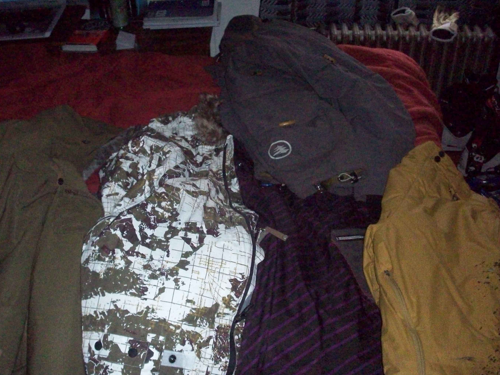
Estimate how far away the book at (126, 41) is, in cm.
213.6
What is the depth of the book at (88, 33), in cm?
218.5
